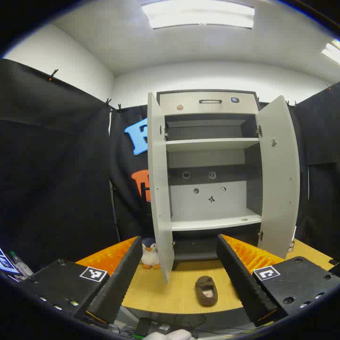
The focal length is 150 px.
range to the shoe cabinet at pixel (213, 179) (inches): 37.3
the point at (86, 77) depth from viewpoint (inches): 49.1
3D dist the point at (284, 178) to the shoe cabinet at pixel (213, 179) (inches): 20.4
camera depth of the point at (146, 60) (inches): 65.1
the point at (175, 161) camera depth (inches): 38.5
Euclidean the point at (74, 227)–the point at (175, 161) (inches): 35.6
